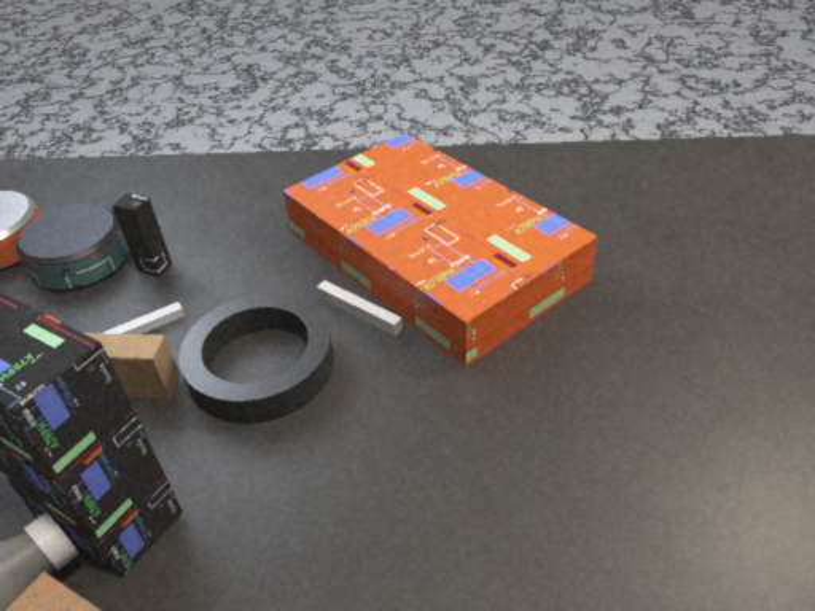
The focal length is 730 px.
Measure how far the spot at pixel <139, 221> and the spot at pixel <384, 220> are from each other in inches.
8

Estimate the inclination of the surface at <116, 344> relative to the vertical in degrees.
90

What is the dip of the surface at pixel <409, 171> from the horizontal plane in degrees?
0

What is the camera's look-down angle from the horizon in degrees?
42

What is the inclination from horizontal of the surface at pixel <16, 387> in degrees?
0

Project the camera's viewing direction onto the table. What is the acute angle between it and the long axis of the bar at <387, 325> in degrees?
49

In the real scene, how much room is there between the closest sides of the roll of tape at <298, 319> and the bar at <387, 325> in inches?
1

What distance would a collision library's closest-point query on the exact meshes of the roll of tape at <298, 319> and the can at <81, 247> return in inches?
5

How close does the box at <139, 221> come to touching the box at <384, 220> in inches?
4

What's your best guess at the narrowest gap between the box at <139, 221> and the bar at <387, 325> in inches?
6

